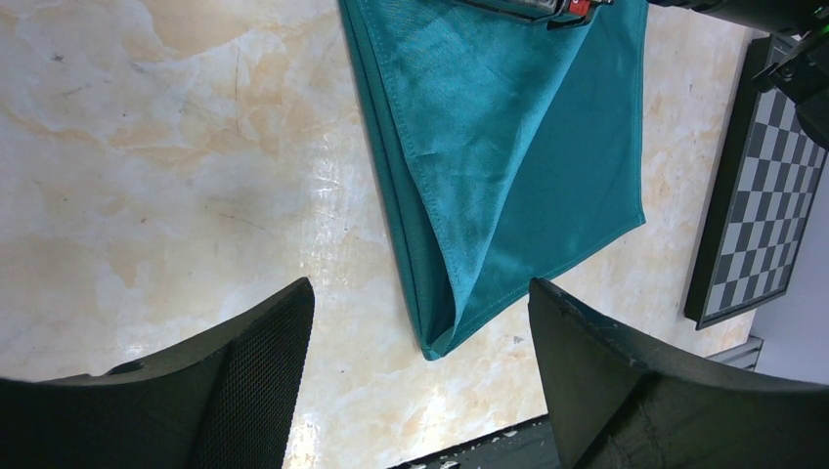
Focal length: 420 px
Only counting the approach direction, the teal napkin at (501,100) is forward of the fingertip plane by 0.144 m.
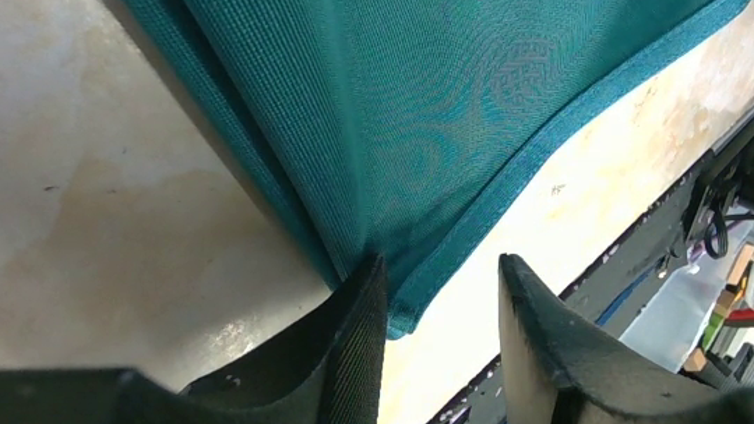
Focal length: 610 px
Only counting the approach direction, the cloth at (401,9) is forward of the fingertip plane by 0.021 m.
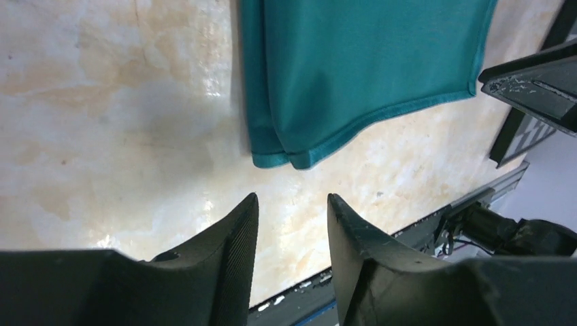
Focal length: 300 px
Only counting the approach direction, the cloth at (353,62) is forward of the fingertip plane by 0.085 m.
